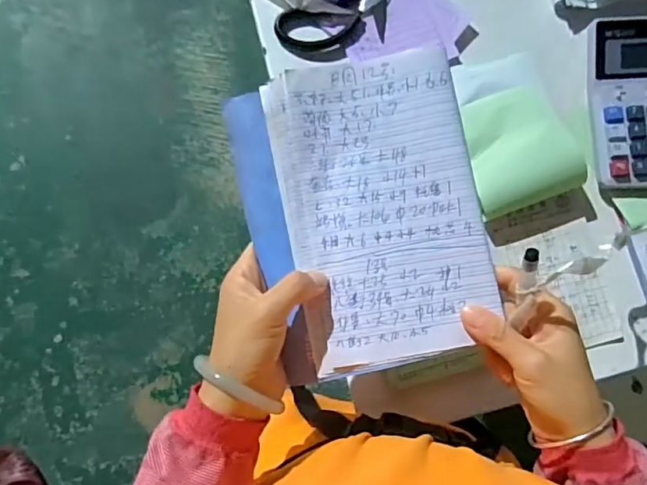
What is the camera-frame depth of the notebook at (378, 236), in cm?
35.6
